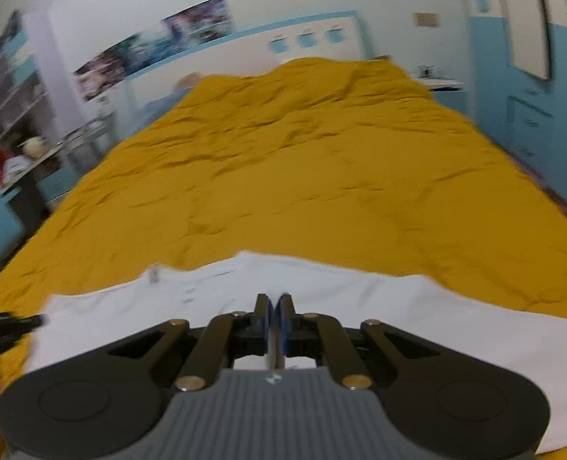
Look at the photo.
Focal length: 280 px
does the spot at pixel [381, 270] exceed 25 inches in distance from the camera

No

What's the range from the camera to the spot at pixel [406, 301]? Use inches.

9.6 inches

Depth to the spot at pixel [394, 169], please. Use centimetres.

47.9 centimetres

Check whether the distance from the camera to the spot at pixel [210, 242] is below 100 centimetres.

Yes

